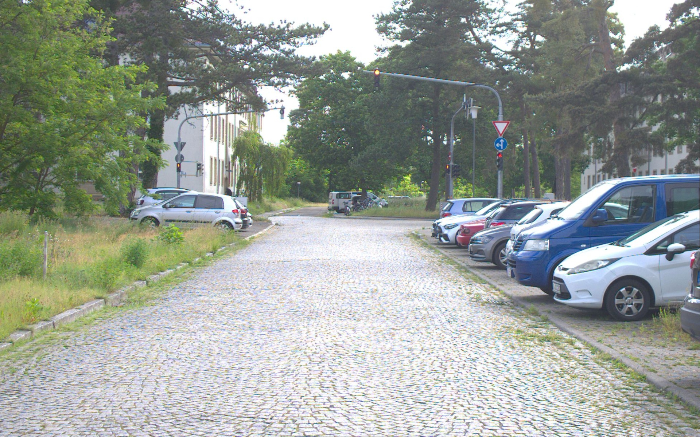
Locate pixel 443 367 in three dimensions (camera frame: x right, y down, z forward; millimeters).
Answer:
(886, 1407, 11529)

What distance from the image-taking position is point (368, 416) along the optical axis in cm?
870

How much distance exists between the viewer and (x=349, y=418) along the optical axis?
8761 mm

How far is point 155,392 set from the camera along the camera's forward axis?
9890 mm

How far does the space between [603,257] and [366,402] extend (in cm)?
832

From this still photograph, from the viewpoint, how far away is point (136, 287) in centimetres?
1981

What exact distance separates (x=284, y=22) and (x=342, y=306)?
4585 centimetres

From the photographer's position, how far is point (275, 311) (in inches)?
657

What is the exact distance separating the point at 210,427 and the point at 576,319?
9.69m

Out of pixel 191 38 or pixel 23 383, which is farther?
pixel 191 38

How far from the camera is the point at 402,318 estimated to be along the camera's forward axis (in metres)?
16.2

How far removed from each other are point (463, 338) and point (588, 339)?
1.56 metres

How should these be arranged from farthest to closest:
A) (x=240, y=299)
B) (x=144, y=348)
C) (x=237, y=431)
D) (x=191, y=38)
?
(x=191, y=38) > (x=240, y=299) > (x=144, y=348) > (x=237, y=431)

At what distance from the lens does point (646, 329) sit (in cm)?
1597

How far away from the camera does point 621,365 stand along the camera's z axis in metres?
12.7

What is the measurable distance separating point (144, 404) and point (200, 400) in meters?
0.41

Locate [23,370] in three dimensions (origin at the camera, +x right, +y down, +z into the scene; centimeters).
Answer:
(-298, 143, 1146)

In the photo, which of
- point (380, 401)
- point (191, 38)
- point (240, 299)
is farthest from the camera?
point (191, 38)

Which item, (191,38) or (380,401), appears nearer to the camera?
(380,401)

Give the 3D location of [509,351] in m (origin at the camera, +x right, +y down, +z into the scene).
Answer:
(1.69, 1.43, 13.06)

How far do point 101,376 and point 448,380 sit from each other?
298 cm

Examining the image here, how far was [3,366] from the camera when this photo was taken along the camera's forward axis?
38.5ft
